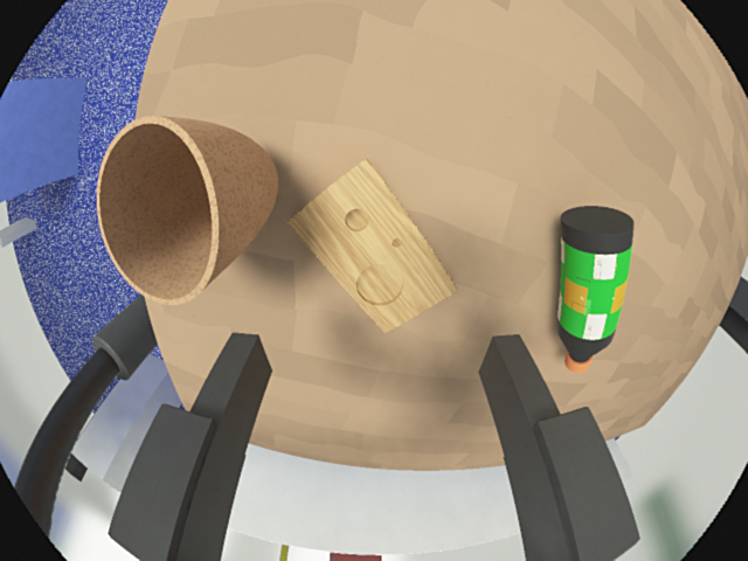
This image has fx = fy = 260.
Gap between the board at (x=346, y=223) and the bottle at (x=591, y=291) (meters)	0.09 m
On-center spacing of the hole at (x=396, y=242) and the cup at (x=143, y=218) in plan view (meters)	0.12 m
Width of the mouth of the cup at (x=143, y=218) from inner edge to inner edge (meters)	0.08 m
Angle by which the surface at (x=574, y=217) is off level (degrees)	90 degrees
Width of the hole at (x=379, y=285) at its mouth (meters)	0.03 m
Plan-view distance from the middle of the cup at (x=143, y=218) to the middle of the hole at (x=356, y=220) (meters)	0.09 m
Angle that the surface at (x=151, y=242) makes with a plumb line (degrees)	2 degrees
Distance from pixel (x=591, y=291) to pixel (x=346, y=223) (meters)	0.18 m
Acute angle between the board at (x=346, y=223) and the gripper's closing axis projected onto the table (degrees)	54 degrees
